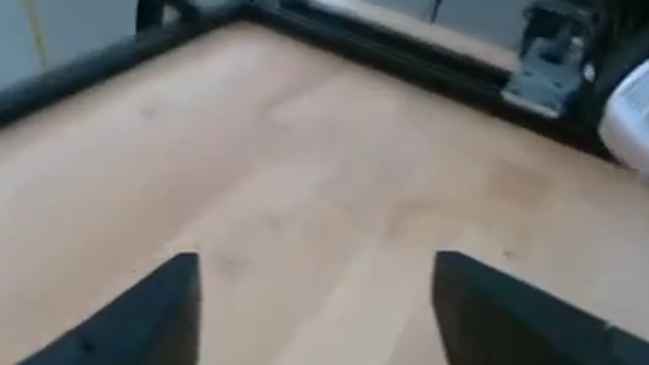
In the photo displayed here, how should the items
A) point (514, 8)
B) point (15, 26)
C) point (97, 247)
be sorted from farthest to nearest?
point (514, 8) > point (15, 26) > point (97, 247)

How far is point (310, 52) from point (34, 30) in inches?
83.64

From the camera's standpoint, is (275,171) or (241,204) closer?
(241,204)

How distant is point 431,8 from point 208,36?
308.6 centimetres

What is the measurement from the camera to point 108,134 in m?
0.425

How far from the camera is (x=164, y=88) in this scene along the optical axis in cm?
49.5

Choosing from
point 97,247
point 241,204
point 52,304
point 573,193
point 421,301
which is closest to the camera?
point 52,304

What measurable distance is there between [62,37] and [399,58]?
2135mm

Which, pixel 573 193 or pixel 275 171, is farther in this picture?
pixel 573 193

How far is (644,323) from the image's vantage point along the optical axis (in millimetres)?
389

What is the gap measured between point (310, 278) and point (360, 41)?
33.2cm

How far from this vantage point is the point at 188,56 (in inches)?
21.54

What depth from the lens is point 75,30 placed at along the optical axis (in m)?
2.405

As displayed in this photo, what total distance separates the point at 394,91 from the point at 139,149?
0.848 ft

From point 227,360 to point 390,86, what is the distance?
0.354m

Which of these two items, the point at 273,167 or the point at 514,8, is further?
the point at 514,8

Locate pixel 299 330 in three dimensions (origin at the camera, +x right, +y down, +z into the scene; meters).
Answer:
(-0.014, 0.079, 0.323)

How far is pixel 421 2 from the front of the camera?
3.509 metres

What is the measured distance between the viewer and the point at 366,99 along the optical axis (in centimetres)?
55.0

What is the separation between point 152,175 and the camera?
399mm

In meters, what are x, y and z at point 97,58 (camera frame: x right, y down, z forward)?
(-0.189, -0.103, 0.480)

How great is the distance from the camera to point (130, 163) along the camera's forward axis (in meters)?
0.403

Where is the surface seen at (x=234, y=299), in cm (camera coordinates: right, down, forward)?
(-5.0, 6.4, 33.0)
